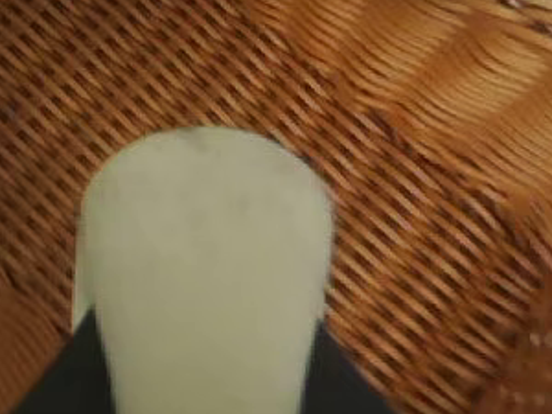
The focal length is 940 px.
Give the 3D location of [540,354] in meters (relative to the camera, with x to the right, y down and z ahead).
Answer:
(0.078, 0.043, 0.298)

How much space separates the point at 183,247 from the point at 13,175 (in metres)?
0.229

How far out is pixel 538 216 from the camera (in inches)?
12.07

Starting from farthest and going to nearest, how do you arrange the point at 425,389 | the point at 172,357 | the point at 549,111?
the point at 425,389 → the point at 549,111 → the point at 172,357

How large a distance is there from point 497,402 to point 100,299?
0.222 meters

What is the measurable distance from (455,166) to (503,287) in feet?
0.135

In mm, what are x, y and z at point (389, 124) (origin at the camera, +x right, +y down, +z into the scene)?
(38, -28, 318)

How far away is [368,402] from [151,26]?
24.9 cm

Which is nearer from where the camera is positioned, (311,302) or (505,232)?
(311,302)

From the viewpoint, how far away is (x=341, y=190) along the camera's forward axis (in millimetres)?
315

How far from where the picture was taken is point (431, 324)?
1.017 feet

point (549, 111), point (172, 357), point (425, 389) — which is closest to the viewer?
point (172, 357)

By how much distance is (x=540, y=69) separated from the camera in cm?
25.3

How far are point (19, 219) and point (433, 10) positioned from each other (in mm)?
148

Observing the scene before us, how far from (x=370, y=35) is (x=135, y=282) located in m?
0.211

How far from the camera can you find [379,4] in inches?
10.86

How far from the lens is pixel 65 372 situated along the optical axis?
9.4 cm

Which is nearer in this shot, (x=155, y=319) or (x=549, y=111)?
(x=155, y=319)

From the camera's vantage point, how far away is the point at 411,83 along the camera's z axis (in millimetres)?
298

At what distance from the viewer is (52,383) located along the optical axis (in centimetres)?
9.2

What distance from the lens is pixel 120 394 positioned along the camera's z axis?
91 millimetres

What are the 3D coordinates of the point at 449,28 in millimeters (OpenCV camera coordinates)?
(49, -50, 265)
